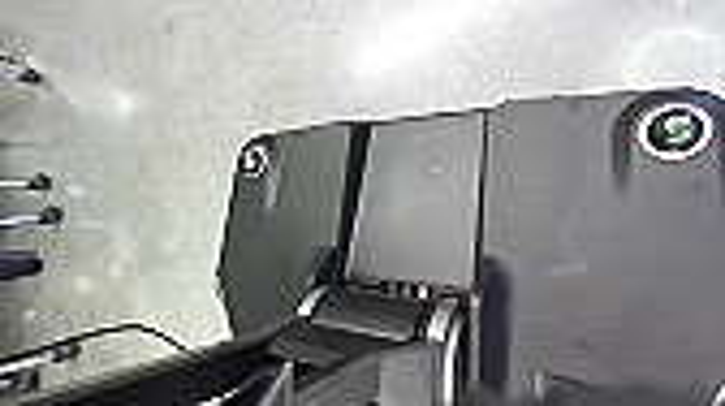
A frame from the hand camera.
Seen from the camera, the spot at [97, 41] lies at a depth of one thousand five hundred forty millimetres.
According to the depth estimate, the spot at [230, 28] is one thousand one hundred forty-three millimetres from the camera.
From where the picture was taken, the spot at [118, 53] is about one thousand four hundred fifty-one millimetres away.
